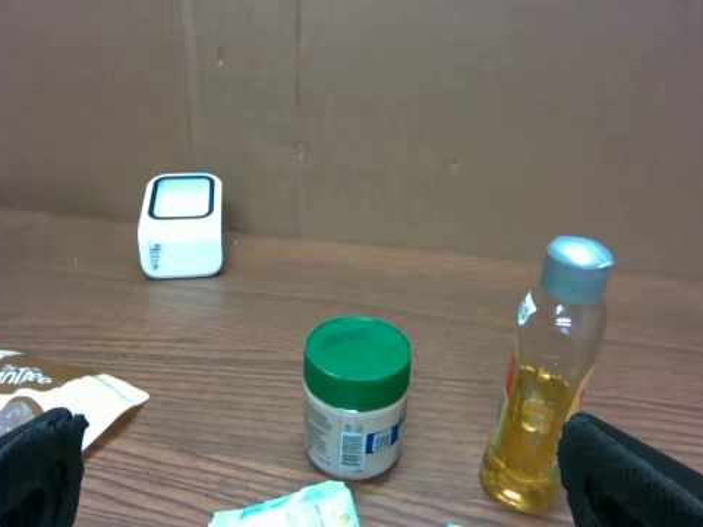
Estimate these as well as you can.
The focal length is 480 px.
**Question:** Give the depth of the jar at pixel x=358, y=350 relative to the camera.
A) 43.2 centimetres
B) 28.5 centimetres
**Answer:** B

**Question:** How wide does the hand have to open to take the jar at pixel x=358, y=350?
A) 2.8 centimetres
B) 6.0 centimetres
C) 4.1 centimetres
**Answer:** B

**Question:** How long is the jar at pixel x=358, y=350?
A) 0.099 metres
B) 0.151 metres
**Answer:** A

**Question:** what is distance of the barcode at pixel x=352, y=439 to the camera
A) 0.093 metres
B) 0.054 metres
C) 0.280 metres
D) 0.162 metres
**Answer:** C

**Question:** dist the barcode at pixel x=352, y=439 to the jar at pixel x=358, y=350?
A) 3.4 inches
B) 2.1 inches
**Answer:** B

